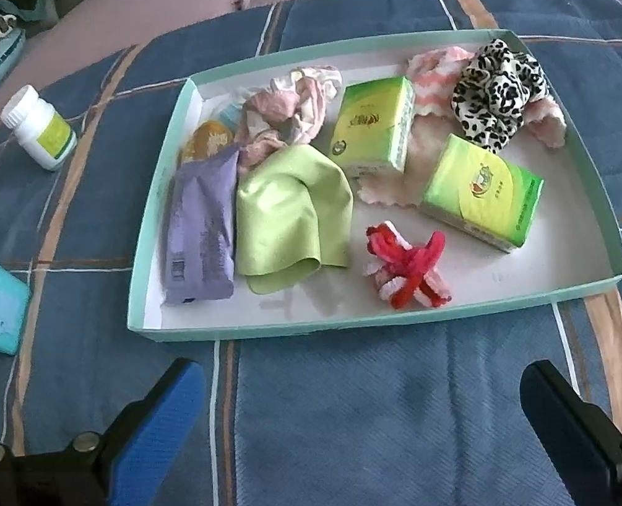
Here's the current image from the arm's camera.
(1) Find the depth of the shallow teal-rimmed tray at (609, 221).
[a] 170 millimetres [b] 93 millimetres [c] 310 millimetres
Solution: a
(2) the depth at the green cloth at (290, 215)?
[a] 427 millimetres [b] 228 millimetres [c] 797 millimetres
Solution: b
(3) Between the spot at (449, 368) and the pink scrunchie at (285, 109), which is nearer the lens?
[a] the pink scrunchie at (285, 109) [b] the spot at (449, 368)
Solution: b
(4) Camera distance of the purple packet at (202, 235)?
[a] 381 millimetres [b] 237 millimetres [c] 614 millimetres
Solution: b
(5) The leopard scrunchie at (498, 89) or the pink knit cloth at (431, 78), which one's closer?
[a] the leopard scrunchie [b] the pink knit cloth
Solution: a
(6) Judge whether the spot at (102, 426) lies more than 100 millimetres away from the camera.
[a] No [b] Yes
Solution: b
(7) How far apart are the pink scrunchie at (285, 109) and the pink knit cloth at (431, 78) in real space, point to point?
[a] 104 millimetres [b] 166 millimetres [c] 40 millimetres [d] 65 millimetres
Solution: a
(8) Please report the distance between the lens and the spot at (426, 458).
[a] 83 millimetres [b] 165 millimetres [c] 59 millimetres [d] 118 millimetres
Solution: b
